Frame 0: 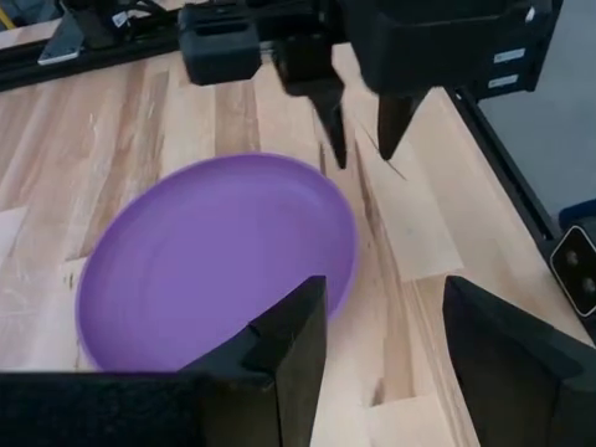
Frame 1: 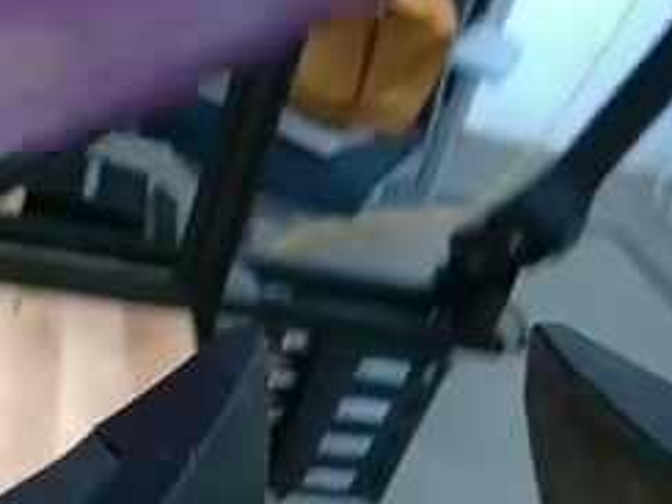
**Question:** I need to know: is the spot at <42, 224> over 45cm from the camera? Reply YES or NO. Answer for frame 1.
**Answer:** YES

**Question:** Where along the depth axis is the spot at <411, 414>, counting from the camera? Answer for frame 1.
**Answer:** 77.7cm

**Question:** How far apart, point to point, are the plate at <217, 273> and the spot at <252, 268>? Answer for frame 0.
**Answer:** 2.6cm

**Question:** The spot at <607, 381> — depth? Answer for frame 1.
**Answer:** 8.7cm

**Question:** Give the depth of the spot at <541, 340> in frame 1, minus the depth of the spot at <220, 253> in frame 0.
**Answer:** -20.8cm

